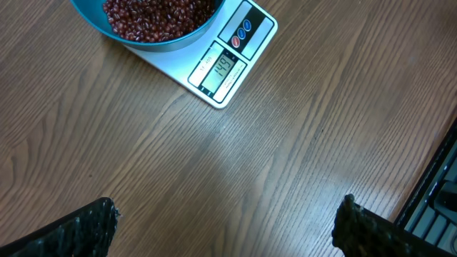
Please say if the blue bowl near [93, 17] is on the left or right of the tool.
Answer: Left
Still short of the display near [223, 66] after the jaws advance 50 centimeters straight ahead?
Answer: No
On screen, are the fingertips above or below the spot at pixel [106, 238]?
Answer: Above
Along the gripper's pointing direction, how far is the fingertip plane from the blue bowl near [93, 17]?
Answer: Roughly 19.6 centimeters
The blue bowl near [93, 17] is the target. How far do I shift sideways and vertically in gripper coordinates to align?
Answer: Left: 14.2 centimeters / up: 7.1 centimeters
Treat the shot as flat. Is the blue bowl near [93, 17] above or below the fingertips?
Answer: Above
